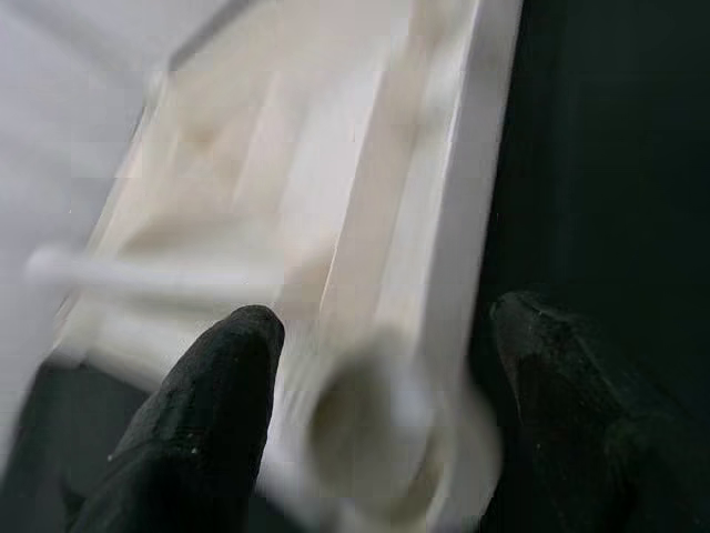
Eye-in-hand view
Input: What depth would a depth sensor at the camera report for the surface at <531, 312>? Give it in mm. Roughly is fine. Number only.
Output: 82
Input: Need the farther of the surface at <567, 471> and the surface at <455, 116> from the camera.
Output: surface at <455, 116>
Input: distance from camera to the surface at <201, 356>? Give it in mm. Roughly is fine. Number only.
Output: 74
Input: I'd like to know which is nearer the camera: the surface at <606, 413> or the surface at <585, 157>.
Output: surface at <606, 413>
